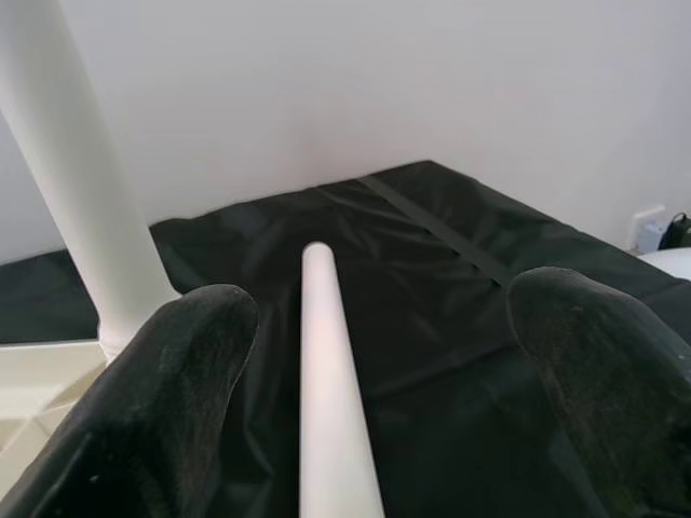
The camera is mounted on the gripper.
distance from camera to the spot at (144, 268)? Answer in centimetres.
19.8 cm

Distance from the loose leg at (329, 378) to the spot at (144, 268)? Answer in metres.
0.100 m

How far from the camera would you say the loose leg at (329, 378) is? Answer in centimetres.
20.4 cm

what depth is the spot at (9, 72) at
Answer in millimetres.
155 mm

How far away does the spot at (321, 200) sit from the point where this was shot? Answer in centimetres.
48.4 cm

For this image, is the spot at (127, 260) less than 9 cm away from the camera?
no

